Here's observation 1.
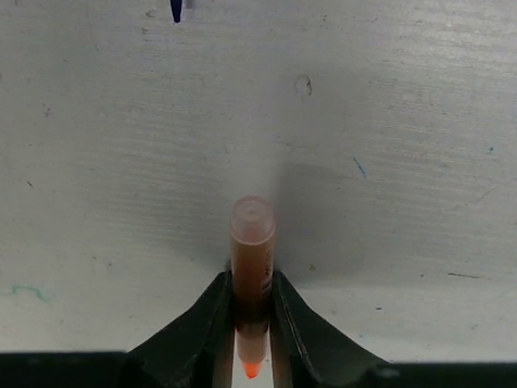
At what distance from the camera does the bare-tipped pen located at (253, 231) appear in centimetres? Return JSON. {"answer_cm": 10.5}
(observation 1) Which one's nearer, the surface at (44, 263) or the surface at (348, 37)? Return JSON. {"answer": "surface at (348, 37)"}
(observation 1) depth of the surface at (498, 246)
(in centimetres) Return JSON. {"answer_cm": 12.5}
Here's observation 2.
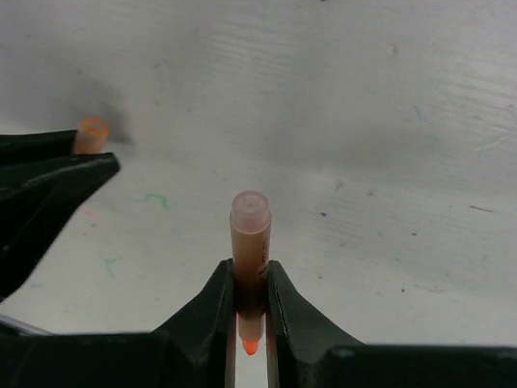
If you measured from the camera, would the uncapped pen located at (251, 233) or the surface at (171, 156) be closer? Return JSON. {"answer": "uncapped pen located at (251, 233)"}
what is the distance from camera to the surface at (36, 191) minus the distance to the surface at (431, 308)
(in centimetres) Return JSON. {"answer_cm": -6.4}
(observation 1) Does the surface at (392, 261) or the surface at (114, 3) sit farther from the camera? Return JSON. {"answer": "surface at (392, 261)"}
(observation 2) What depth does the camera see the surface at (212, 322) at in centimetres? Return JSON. {"answer_cm": 8.7}
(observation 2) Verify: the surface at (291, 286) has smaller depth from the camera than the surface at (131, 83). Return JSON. {"answer": true}
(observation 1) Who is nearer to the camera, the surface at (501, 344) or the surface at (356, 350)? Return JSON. {"answer": "surface at (356, 350)"}
